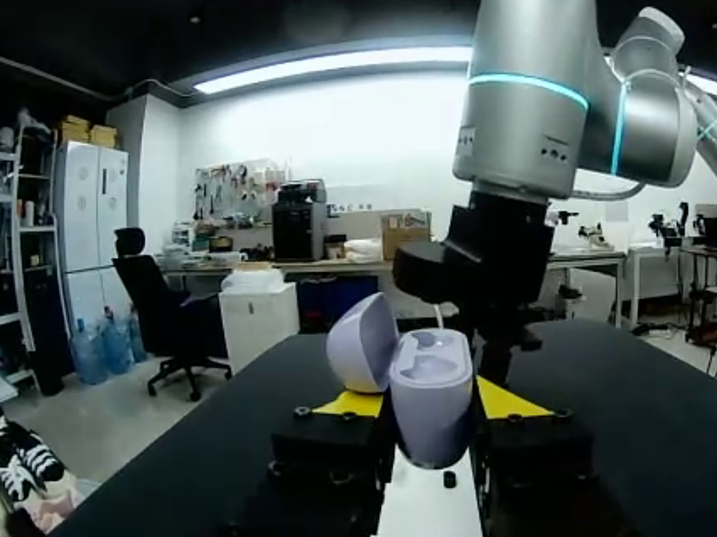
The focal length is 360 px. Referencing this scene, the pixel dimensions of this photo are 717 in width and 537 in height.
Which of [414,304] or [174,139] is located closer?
[414,304]

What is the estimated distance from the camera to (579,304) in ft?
8.338

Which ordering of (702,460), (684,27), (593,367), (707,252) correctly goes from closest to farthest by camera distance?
(702,460) < (593,367) < (707,252) < (684,27)

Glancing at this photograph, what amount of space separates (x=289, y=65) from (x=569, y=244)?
2813mm

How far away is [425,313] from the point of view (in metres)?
3.190

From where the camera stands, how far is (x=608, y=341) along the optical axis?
506mm

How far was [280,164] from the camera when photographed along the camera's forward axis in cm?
333.9

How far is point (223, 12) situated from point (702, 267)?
511.4 centimetres

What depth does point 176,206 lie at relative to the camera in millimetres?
3641

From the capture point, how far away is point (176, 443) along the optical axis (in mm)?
337

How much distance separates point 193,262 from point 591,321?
3044 mm

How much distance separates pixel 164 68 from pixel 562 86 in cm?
426.9

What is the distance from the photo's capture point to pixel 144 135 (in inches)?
119.70

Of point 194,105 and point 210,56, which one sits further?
point 194,105

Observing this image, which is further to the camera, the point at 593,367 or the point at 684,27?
the point at 684,27

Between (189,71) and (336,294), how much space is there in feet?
9.176

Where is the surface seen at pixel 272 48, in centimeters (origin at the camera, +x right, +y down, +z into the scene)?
(-96.4, -210.8, 297.1)

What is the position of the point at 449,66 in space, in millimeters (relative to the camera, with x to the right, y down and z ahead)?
(795, -1937, 2944)

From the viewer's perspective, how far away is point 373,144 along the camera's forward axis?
123.66 inches

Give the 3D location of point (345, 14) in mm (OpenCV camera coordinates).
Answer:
(-258, -2338, 2727)

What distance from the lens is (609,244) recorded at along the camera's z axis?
219.9 centimetres

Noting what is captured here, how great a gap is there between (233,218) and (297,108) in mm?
1254

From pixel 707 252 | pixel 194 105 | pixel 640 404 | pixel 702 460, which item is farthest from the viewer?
pixel 194 105
